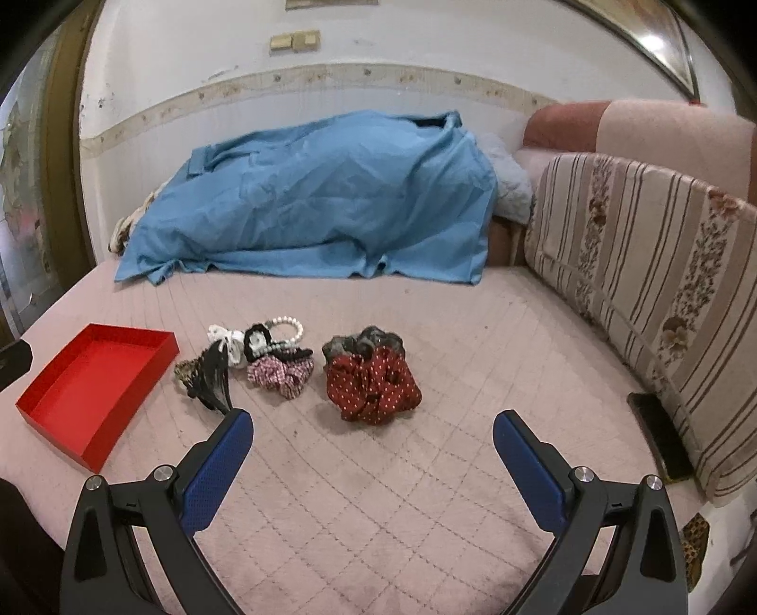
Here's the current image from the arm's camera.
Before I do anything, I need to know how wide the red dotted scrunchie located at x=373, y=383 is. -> approximately 85 millimetres
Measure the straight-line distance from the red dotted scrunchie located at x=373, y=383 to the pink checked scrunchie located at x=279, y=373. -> approximately 104 millimetres
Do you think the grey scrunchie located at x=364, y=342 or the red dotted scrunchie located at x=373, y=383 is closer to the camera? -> the red dotted scrunchie
